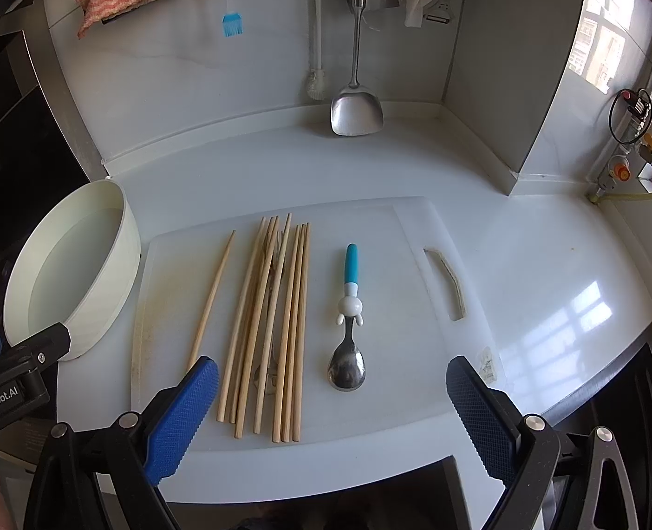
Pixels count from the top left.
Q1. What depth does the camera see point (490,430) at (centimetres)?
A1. 6.5cm

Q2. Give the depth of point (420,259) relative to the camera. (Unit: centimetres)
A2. 32.3cm

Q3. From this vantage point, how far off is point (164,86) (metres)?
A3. 0.389m

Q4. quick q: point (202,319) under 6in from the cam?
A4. No

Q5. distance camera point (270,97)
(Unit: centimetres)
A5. 47.8cm

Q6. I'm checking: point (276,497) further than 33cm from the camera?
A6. No

